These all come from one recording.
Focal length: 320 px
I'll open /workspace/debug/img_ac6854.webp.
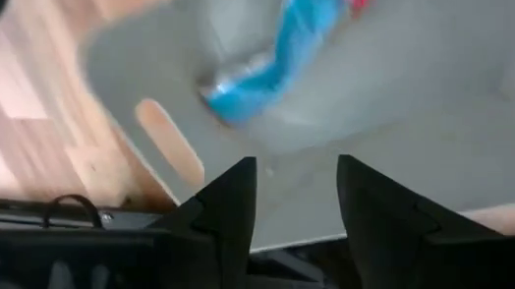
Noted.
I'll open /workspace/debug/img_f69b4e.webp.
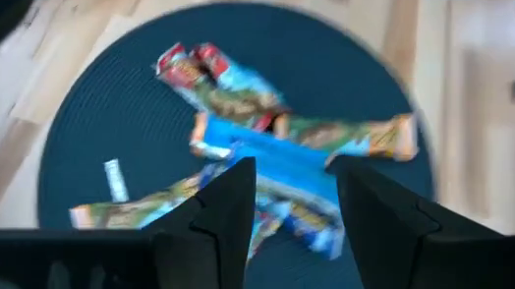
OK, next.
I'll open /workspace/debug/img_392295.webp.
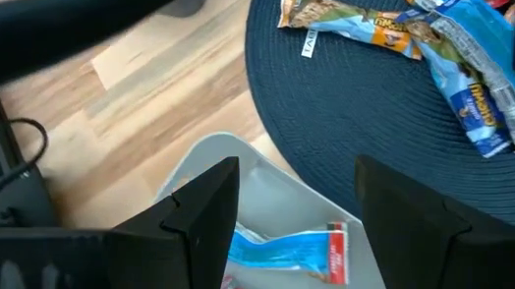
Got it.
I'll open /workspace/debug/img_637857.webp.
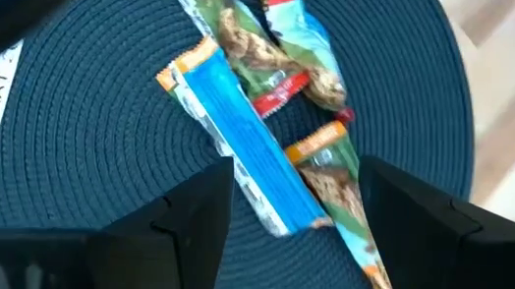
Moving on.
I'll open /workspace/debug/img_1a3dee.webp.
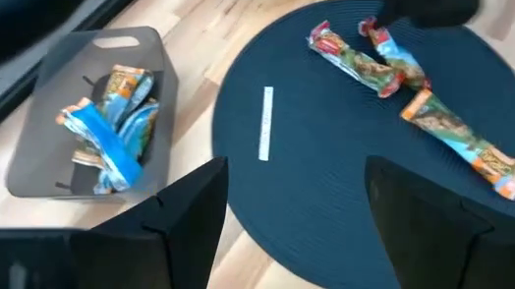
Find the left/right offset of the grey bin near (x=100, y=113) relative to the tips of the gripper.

Probably 8.1 in to the left.

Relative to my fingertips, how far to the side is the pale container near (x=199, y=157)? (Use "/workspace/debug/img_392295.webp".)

2.2 in to the left or so.

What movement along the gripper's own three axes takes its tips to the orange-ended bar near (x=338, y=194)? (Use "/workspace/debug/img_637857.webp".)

1.2 in to the right, 2.1 in down and 2.7 in forward in the hand's frame.

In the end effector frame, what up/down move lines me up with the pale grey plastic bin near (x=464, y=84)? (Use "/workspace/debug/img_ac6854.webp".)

Shift 0.4 in up to line up.

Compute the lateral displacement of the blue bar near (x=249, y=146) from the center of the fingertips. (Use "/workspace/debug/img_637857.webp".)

For the blue bar near (x=249, y=146): 0.9 in to the left.

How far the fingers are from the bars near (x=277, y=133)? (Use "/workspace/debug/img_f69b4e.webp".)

Something like 7.8 in.

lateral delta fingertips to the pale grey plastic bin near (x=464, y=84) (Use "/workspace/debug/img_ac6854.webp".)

4.1 in to the right, approximately.

